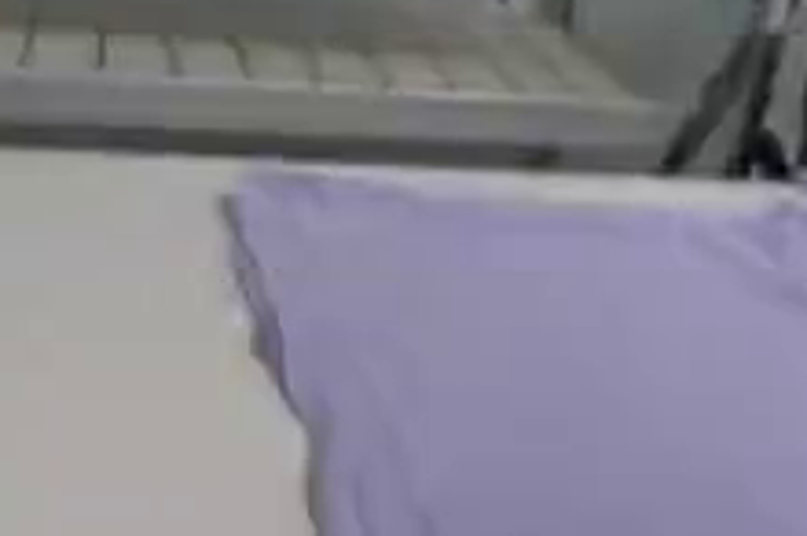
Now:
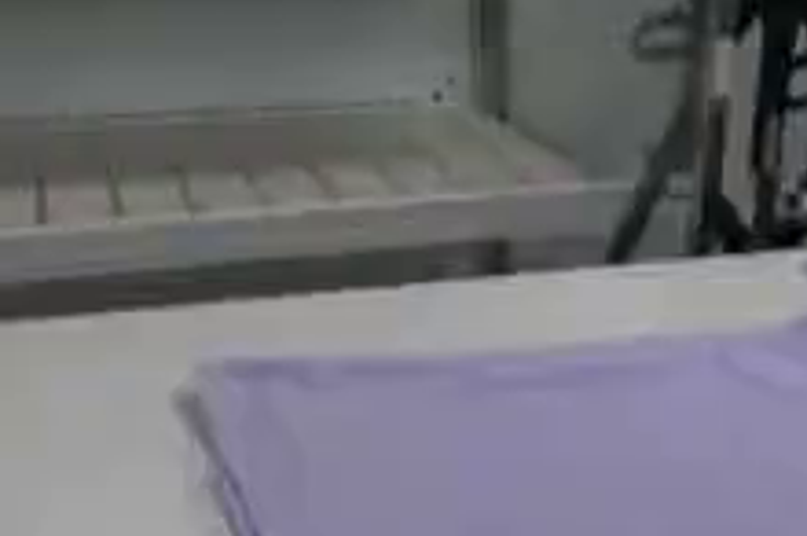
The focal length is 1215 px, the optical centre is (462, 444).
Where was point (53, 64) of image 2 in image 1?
out of view
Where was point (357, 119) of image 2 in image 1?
[422, 11]
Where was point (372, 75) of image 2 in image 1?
out of view
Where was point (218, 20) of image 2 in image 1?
out of view
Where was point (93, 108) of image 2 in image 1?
out of view
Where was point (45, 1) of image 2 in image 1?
out of view
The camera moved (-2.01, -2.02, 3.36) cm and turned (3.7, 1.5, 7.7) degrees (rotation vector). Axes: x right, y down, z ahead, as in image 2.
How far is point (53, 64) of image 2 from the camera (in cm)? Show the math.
Match in image 1: out of view, so can't triangulate
Depth by eye ≈ 118.9 cm
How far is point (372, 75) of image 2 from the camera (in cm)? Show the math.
Match in image 1: out of view, so can't triangulate
Depth by eye ≈ 130.2 cm
